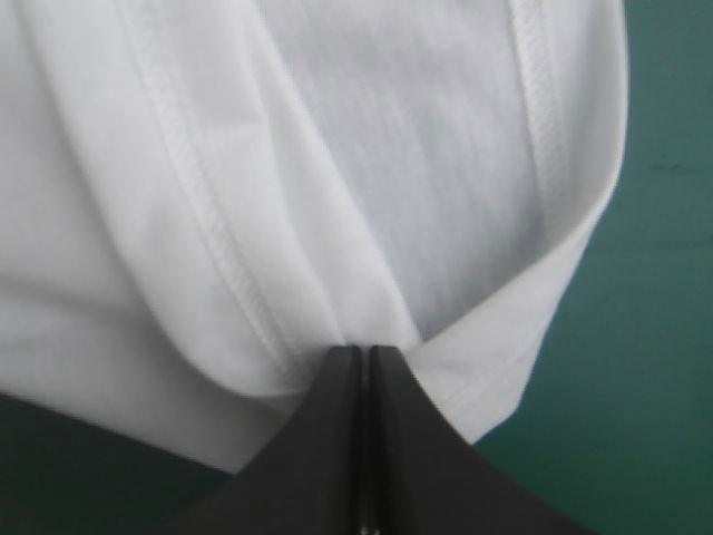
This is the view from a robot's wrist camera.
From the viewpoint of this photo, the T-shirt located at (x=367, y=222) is 12.0 centimeters away.
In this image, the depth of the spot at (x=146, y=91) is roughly 10.5 centimeters.
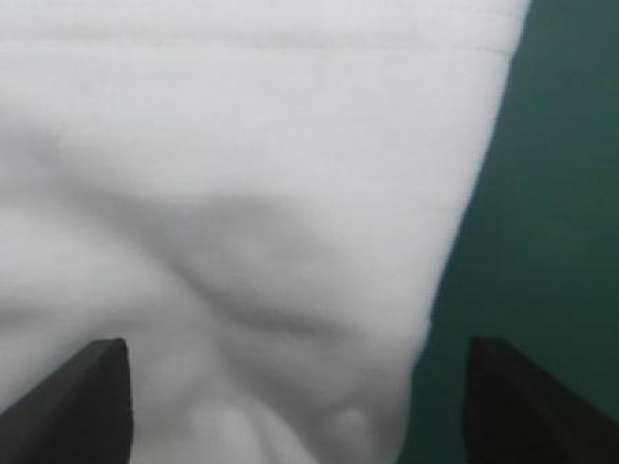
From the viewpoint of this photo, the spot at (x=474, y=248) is 16.1 centimeters away.
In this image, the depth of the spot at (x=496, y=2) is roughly 14.3 centimeters.
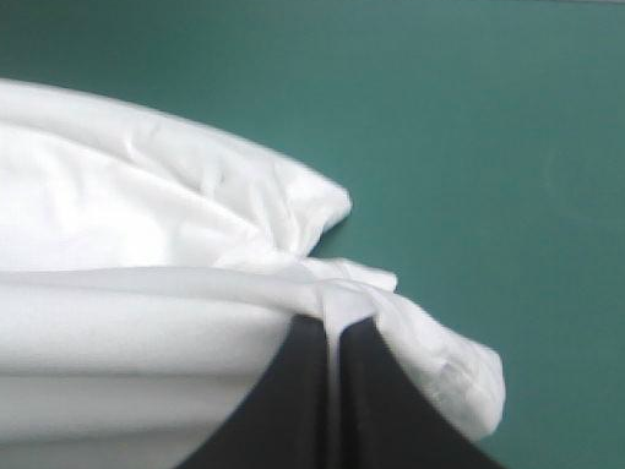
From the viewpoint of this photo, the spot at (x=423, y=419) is 8.2 centimeters away.
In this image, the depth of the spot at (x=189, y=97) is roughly 37.4 centimeters.
